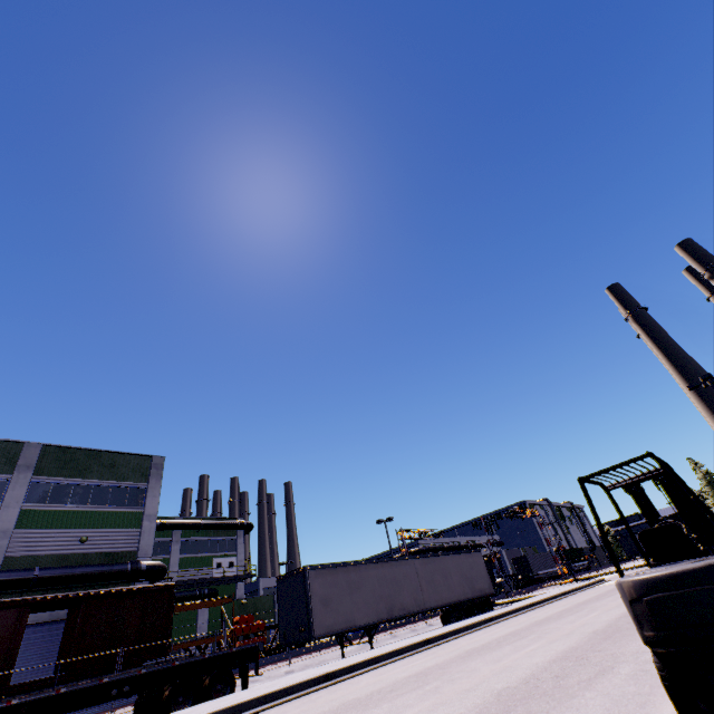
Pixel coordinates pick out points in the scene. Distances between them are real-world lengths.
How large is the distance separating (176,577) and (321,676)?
123 feet

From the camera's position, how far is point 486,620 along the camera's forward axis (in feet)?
55.0

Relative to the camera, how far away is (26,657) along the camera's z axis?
1956 cm

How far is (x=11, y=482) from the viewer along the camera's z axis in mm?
22656

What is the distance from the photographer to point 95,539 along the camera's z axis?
24.1 meters

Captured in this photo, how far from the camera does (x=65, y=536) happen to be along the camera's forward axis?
23.2m

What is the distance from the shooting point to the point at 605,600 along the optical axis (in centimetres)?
1524

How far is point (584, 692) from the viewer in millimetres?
4797

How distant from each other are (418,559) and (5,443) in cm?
2789

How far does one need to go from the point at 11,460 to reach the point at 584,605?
33676 mm

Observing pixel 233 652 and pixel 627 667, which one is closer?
pixel 627 667

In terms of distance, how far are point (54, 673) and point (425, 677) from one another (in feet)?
71.4

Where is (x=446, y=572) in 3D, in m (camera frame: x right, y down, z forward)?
(5.66, 13.61, 22.52)

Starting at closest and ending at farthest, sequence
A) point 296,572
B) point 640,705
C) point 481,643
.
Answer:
point 640,705
point 481,643
point 296,572

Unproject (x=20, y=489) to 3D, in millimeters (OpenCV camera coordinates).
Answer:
(-21464, 8436, 22781)

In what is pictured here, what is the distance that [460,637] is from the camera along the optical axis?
14.5 m

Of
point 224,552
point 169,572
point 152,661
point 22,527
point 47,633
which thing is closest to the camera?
point 152,661

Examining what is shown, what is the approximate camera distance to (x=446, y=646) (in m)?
12.7

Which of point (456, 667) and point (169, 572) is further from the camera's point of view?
point (169, 572)

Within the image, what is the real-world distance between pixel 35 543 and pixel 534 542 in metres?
86.6

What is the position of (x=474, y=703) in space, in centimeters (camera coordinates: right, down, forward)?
(180, 528, 545)

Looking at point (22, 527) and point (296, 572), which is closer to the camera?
point (296, 572)

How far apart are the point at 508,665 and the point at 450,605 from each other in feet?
53.1
